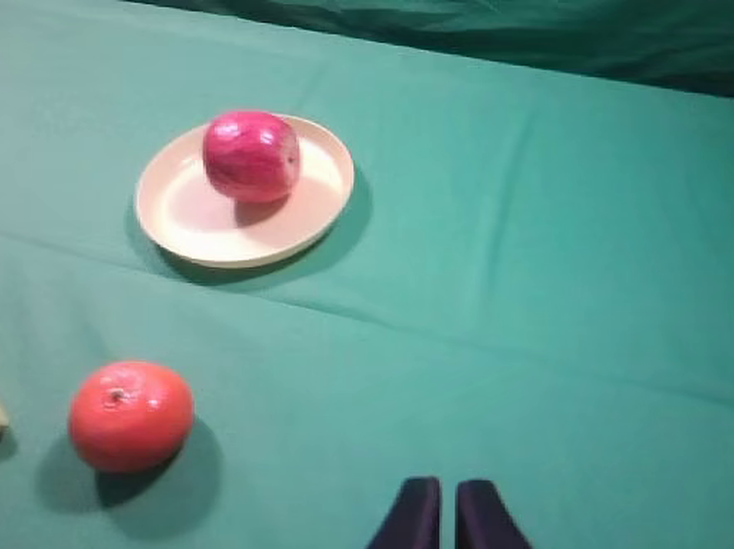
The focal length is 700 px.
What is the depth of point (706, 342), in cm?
53.7
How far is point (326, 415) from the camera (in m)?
0.506
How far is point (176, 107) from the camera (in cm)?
71.0
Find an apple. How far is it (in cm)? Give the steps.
Location: (130, 418)
Edges: (130, 360), (130, 471)
Span in pixels = 471 - 360 = 111 px
Physical span: about 7.3 cm
Distance from the camera = focal length * physical span / span in pixels = 700 * 7.3 / 111 = 46.0 cm
